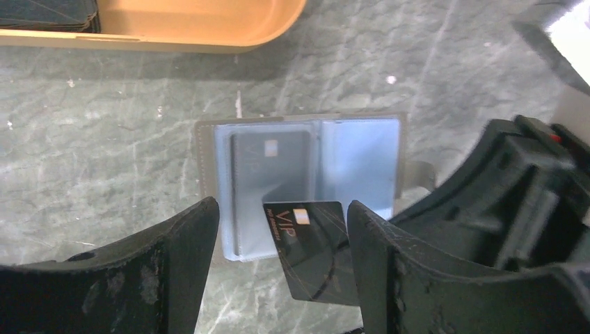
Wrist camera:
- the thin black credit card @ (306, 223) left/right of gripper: right
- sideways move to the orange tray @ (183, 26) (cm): left by 5.9
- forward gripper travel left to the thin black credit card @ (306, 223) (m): 0.013
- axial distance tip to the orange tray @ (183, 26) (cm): 9.1
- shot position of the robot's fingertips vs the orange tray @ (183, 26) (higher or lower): lower
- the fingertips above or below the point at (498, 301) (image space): above
